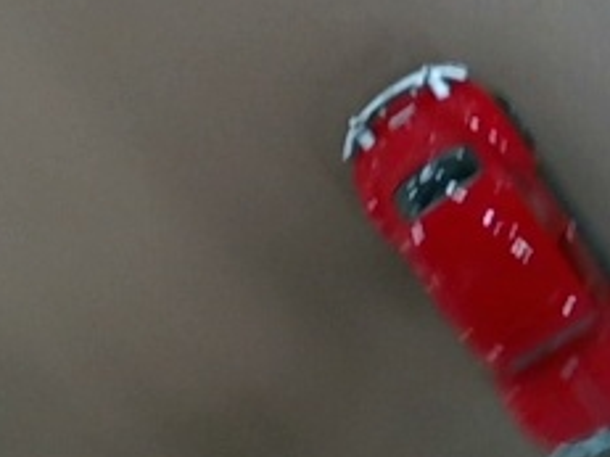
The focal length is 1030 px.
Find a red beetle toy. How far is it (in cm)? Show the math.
Position in the image: (439, 154)
Opposite edges: (443, 310), (574, 216)
Span in the image = √((574 - 443)² + (310 - 216)²) = 161 px
True span ≈ 4.3 cm
Distance from the camera = focal length × true span / span in the image = 1030 × 4.3 / 161 = 27.5 cm
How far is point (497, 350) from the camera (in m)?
0.264
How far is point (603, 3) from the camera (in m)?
0.267
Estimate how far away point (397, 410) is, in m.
0.301
